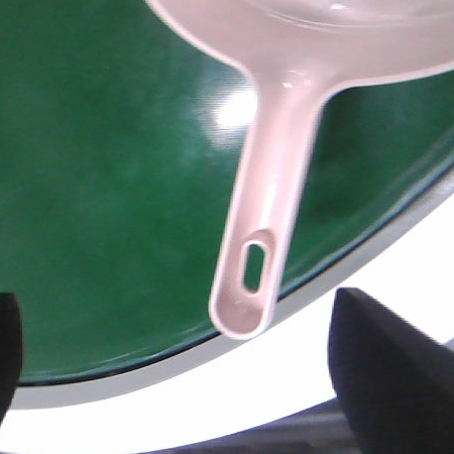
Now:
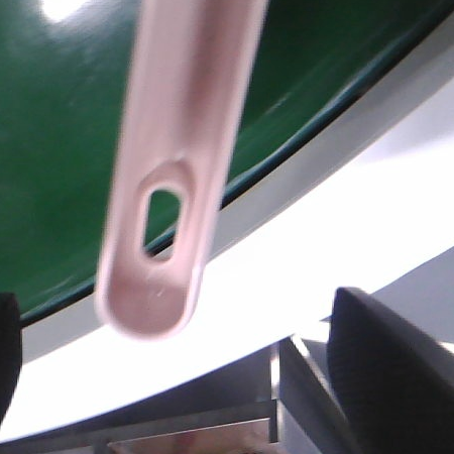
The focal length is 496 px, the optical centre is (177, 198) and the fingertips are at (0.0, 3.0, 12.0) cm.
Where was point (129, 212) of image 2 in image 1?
[234, 253]
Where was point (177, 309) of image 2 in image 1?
[256, 321]
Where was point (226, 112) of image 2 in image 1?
[285, 203]
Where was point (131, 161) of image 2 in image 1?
[237, 222]
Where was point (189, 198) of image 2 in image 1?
[270, 252]
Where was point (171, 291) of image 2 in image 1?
[254, 310]
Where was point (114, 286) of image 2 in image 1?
[222, 299]
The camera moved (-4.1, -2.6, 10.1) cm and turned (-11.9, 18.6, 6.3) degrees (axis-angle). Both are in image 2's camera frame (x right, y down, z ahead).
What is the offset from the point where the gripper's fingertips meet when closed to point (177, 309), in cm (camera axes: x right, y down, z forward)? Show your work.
Match in image 1: (256, 321)
Lens distortion: small
With the camera's turn undone = (256, 321) rotated by (11.9, -18.6, -6.3) degrees = (100, 215)
Shift in y = 215 - 309 = -94 px
Pixels from centre = 215 - 198 = 17 px
Depth = (focal length × move down - pixels from centre × move ahead) / shift = (496 × (-2.6) - 17 × 10.1) / (-94) = (-1289.6 - 171.7) / (-94) = -1461.3 / (-94) = 15.5 cm
Right of the camera = (x - centre x) × depth / focal length = (177 - 177) × 15.5 / 496 = 0.0 cm
Down from the camera = (y - centre y) × depth / focal length = (309 - 198) × 15.5 / 496 = 3.5 cm
Offset = (right, down, depth) - fingertips = (0.0, 3.5, 15.5) - (0.0, 3.0, 12.0) = (0.0, 0.5, 3.5) cm
Would the fingertips close on that exact spot? no
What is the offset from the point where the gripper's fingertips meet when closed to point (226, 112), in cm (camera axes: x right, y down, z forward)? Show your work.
Match in image 1: (285, 203)
Lens distortion: small
With the camera's turn undone = (285, 203) rotated by (11.9, -18.6, -6.3) degrees = (116, 96)
Shift in x = 116 - 226 = -110 px
Pixels from centre = 116 - 177 = -61 px
Depth = (focal length × move right - pixels from centre × move ahead) / shift = (496 × (-4.1) - (-61) × 10.1) / (-110) = (-2033.6 - (-616.1)) / (-110) = -1417.5 / (-110) = 12.9 cm
Right of the camera = (x - centre x) × depth / focal length = (226 - 177) × 12.9 / 496 = 1.3 cm
Down from the camera = (y - centre y) × depth / focal length = (112 - 198) × 12.9 / 496 = -2.2 cm
Offset = (right, down, depth) - fingertips = (1.3, -2.2, 12.9) - (0.0, 3.0, 12.0) = (1.3, -5.2, 0.9) cm
Would the fingertips close on that exact spot? no
